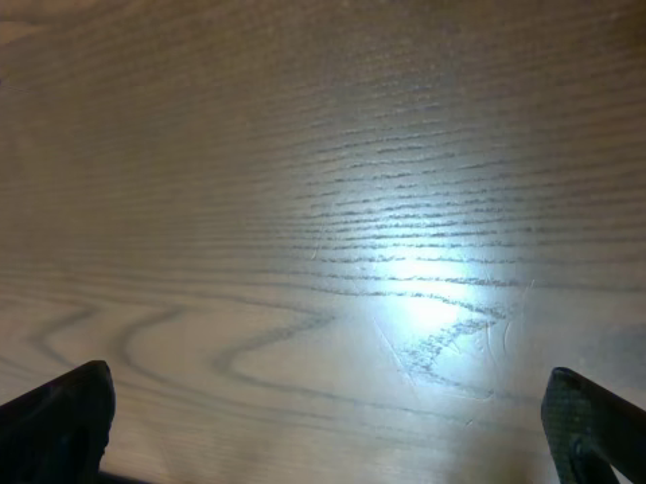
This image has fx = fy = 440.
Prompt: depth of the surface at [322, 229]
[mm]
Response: 224

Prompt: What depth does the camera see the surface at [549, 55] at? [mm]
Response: 156

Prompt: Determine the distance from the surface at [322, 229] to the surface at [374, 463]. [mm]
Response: 168

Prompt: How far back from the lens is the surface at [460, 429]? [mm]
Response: 246

